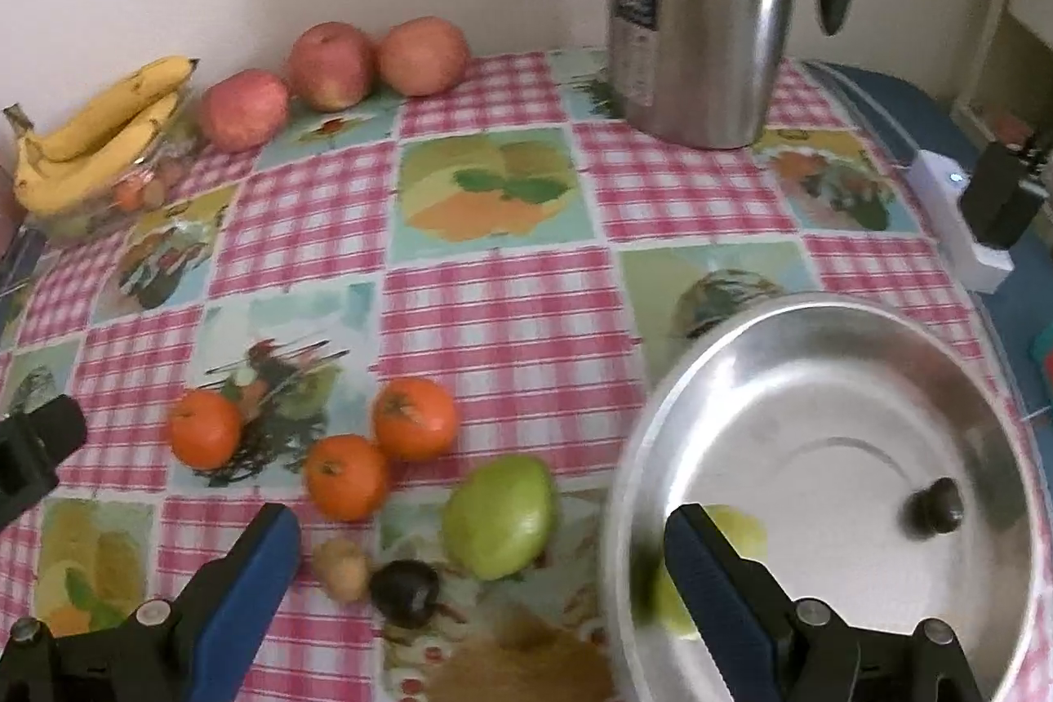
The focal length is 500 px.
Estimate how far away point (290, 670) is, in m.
0.178
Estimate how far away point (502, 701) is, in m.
0.165
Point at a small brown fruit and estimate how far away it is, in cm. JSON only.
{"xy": [343, 568], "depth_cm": 17.9}
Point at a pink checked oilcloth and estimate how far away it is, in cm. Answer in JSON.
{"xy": [506, 319], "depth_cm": 24.7}
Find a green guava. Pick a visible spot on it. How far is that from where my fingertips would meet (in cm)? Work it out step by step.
Where the fingertips would meet: at (483, 511), depth ~ 12.9 cm
Green guava: at (499, 517), depth ~ 17.0 cm
Ahead = object depth - fingertip depth = 17.0 - 12.9 = 4.1 cm
Right of the fingertips ~ 0.6 cm
Down from the fingertips ~ 1.3 cm
Distance = sqrt(ahead**2 + right**2 + down**2) = sqrt(4.1**2 + 0.6**2 + 1.3**2) = 4.3 cm
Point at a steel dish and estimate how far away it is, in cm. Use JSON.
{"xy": [849, 335], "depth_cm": 19.4}
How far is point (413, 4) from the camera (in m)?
0.343
